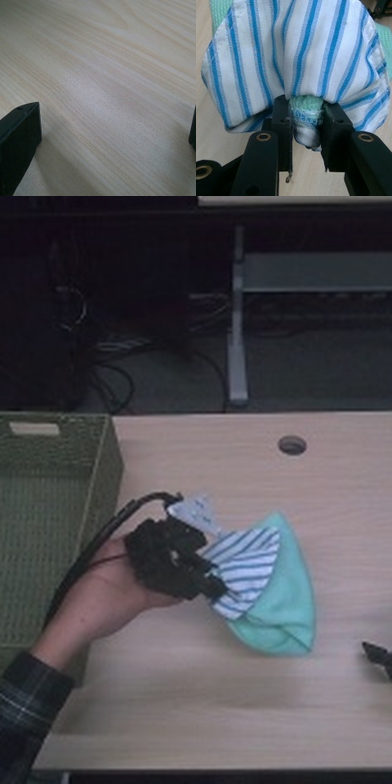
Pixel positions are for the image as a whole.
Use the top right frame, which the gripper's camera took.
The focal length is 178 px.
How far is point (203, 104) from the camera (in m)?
0.226
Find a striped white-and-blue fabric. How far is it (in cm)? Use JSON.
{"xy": [299, 52], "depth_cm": 8.6}
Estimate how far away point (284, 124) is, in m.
0.076
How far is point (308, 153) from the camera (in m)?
0.215
